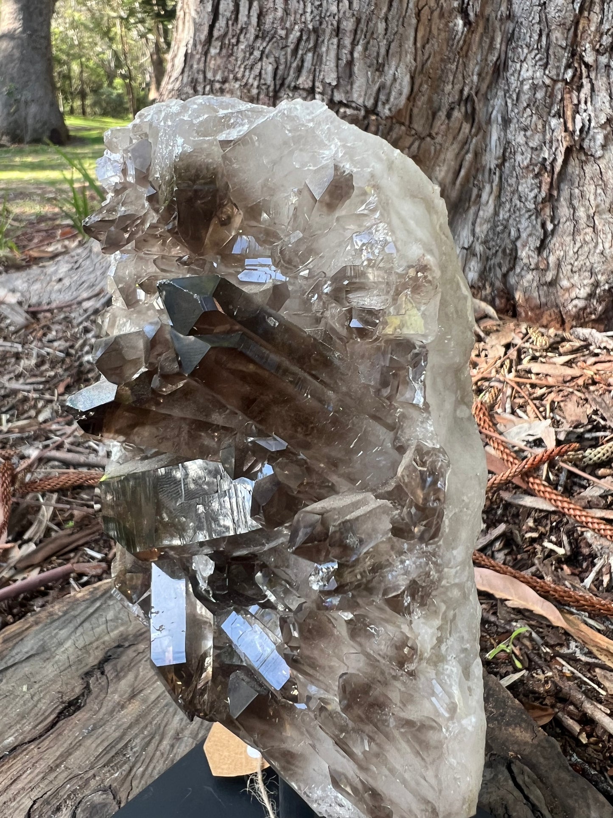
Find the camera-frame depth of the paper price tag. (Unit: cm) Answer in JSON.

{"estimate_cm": 54.4}

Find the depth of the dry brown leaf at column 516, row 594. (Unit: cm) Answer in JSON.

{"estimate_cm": 64.1}

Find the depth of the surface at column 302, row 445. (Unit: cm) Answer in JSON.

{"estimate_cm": 42.1}

